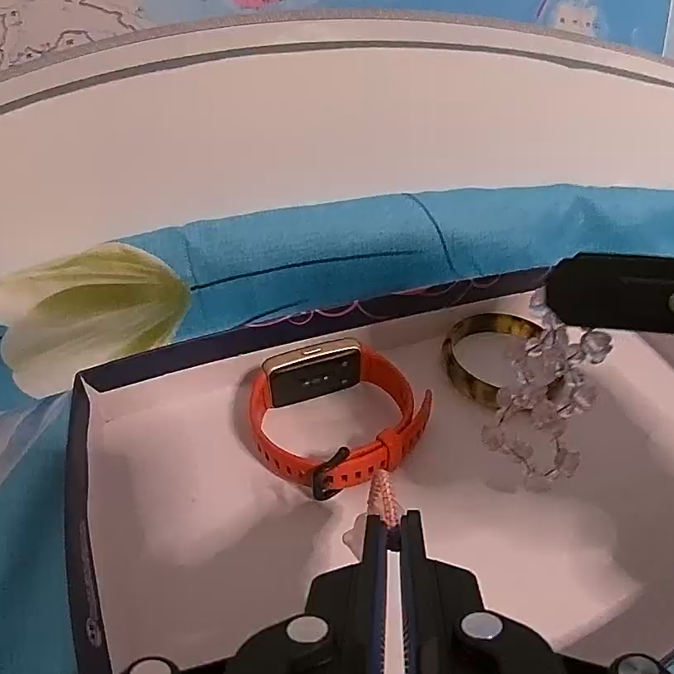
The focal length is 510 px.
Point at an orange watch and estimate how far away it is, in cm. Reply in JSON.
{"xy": [303, 375], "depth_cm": 20.8}
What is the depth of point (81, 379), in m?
0.185
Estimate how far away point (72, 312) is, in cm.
23.5
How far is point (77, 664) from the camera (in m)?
0.105
